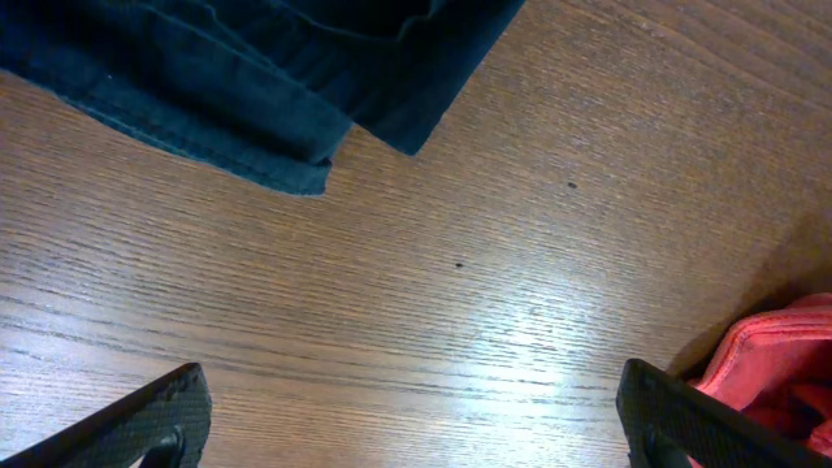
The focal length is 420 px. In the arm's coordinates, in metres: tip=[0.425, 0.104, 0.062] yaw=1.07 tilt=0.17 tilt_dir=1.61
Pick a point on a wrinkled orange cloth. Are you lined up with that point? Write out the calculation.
Wrinkled orange cloth: pixel (767, 377)
Spot straight below the gripper: (388, 256)
Offset right in the picture ≈ 0.195 m
Offset up in the picture ≈ -0.080 m
Picture right, in the arm's axes = (cos(yaw), sin(yaw)) = (cos(1.07), sin(1.07)) = (0.480, 0.877)
Picture up, in the arm's axes = (-sin(yaw), cos(yaw)) = (-0.877, 0.480)
Move = offset right × picture right + offset up × picture up = 0.195 × (0.480, 0.877) + (-0.080) × (-0.877, 0.480) = (0.164, 0.133) m
Goal = tip + move = (0.425, 0.104) + (0.164, 0.133) = (0.589, 0.237) m
Length of the move = √(0.164² + 0.133²) = 0.211 m
Lined up (within 0.02 m)? 0.211 ≥ 0.02, so no
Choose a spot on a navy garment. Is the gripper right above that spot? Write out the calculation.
Navy garment: pixel (238, 82)
Spot straight below the gripper: (388, 256)
Offset right in the picture ≈ -0.038 m
Offset up in the picture ≈ 0.063 m
Picture right, in the arm's axes = (cos(yaw), sin(yaw)) = (cos(1.07), sin(1.07)) = (0.480, 0.877)
Picture up, in the arm's axes = (-sin(yaw), cos(yaw)) = (-0.877, 0.480)
Move = offset right × picture right + offset up × picture up = -0.038 × (0.480, 0.877) + 0.063 × (-0.877, 0.480) = (-0.073, -0.003) m
Goal = tip + move = (0.425, 0.104) + (-0.073, -0.003) = (0.352, 0.101) m
Length of the move = √((-0.073)² + (-0.003)²) = 0.073 m
Lined up (within 0.02 m)? 0.073 ≥ 0.02, so no
